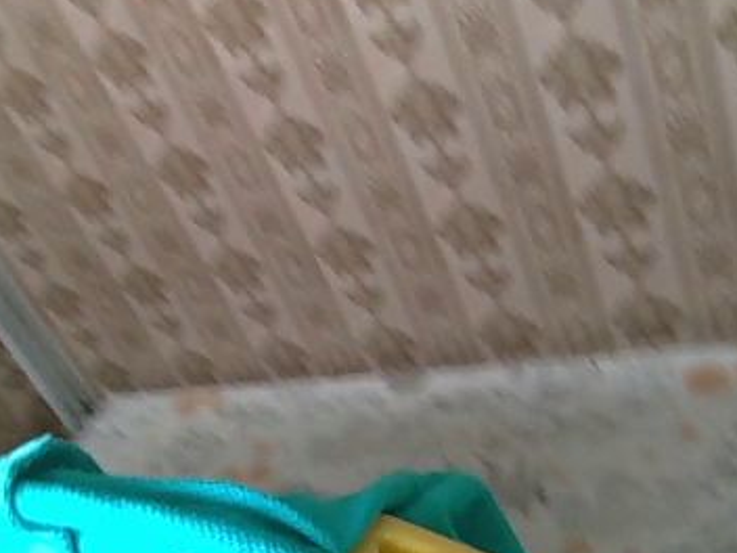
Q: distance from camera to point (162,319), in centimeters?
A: approx. 102.9 centimeters
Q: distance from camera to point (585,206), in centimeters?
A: approx. 77.3 centimeters
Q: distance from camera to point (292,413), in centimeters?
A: approx. 95.4 centimeters
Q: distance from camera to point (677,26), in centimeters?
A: approx. 65.0 centimeters
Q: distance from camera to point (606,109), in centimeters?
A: approx. 70.9 centimeters
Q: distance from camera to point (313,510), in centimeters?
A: approx. 9.0 centimeters
